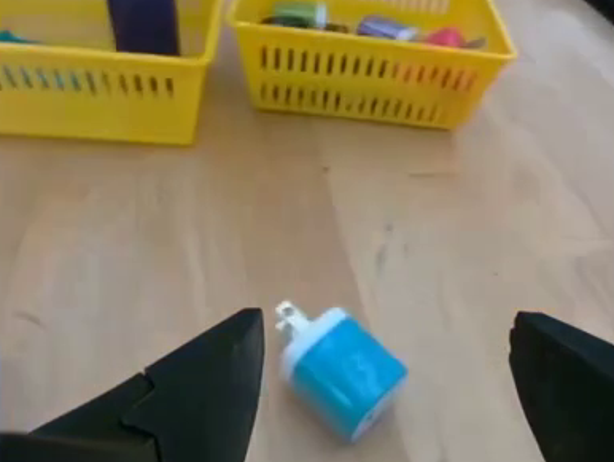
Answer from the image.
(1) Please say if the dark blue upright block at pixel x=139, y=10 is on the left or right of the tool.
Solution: left
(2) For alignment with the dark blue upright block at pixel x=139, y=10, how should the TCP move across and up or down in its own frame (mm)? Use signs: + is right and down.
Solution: -111, -73
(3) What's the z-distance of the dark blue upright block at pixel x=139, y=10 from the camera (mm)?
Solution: 259
